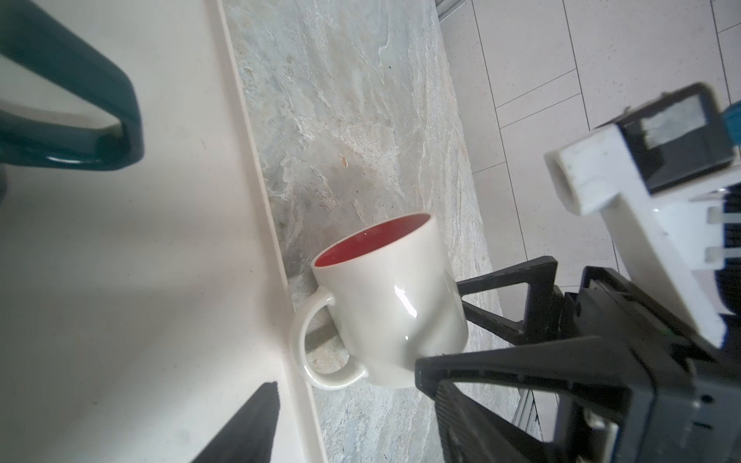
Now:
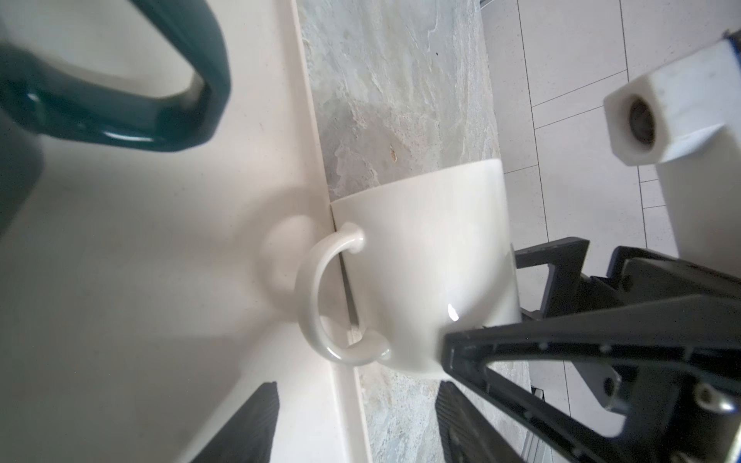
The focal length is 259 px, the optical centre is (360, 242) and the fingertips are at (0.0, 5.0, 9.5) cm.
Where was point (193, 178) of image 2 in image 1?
[140, 192]
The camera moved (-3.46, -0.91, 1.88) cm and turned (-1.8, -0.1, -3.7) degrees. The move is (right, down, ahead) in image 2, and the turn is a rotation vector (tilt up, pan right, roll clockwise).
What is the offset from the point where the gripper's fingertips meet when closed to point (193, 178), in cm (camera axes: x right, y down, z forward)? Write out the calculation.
Same point in image 1: (140, 192)
Lens distortion: small
With the camera's turn undone = (140, 192) rotated by (1.8, 0.1, 3.7) degrees = (143, 169)
Shift in x = 143 − 193 = -50 px
Pixels from centre = 143 − 360 = -217 px
Depth = (focal length × move right − pixels from centre × move ahead) / shift = (259 × (-3.46) − (-217) × 1.88) / (-50) = (-896.14 − (-407.96)) / (-50) = -488.18 / (-50) = 9.8 cm
Right of the camera = (x − centre x) × depth / focal length = (193 − 360) × 9.8 / 259 = -6.3 cm
Down from the camera = (y − centre y) × depth / focal length = (178 − 242) × 9.8 / 259 = -2.4 cm
From the fingertips = (right, down, depth) − fingertips = (-6.3, -2.4, 9.8) − (0.0, 5.0, 9.5) = (-6.3, -7.4, 0.3) cm
If I closed now, would that point be between the fingertips? no
